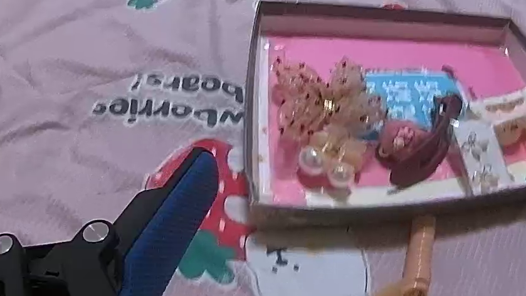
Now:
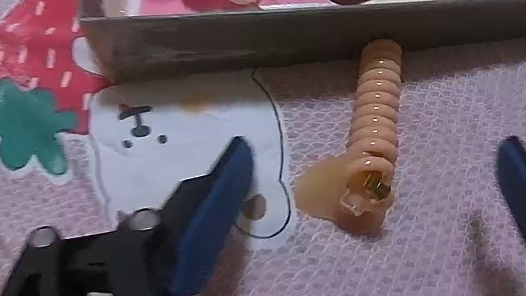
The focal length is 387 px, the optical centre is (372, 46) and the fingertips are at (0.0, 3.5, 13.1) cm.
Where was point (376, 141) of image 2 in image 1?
[419, 274]
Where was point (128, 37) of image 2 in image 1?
[281, 213]
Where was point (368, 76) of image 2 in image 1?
[416, 237]
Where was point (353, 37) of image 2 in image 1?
[408, 214]
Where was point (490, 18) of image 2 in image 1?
[491, 200]
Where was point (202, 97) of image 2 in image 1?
[318, 243]
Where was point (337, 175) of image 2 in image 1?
[398, 291]
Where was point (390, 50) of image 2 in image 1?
[429, 221]
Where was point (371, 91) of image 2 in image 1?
[417, 246]
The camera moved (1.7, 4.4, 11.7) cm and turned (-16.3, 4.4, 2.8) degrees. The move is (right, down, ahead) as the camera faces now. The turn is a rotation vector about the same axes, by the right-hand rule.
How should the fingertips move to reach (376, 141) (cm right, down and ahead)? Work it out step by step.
Match in image 1: (419, 274)
Lens distortion: too large to triangulate
Depth by eye ≈ 12.9 cm
Right of the camera = (x - centre x) * depth / focal length = (376 - 372) * 12.9 / 387 = 0.1 cm
Down from the camera = (y - centre y) * depth / focal length = (141 - 46) * 12.9 / 387 = 3.2 cm
Offset = (right, down, depth) - fingertips = (0.1, 3.2, 12.9) - (0.0, 3.5, 13.1) = (0.1, -0.3, -0.2) cm
Would closing now pinch that exact spot? yes
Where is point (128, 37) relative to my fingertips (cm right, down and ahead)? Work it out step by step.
Match in image 1: (281, 213)
Lens distortion: too large to triangulate
Depth by eye ≈ 11.8 cm
Right of the camera ≈ -8.7 cm
Down from the camera ≈ -0.3 cm
Offset = (right, down, depth) - fingertips = (-8.7, -0.3, 11.8) - (0.0, 3.5, 13.1) = (-8.7, -3.8, -1.3) cm
Would closing now pinch that exact spot? no
